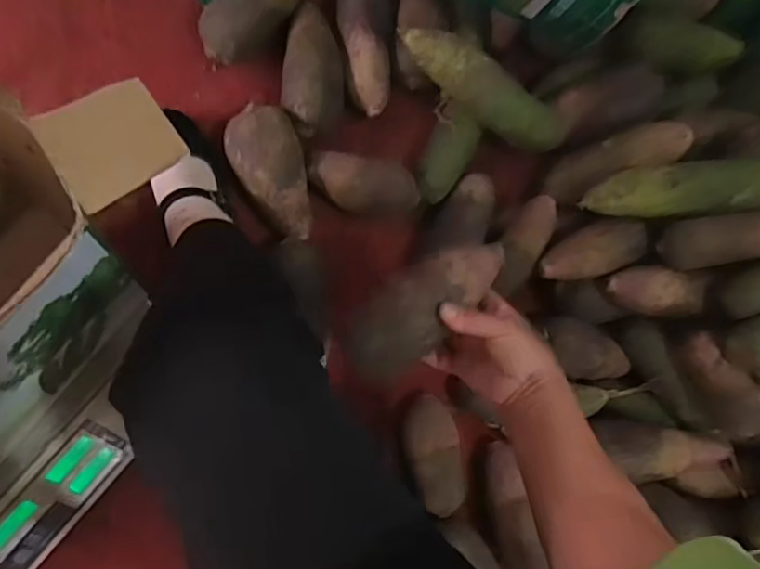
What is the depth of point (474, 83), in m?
0.663
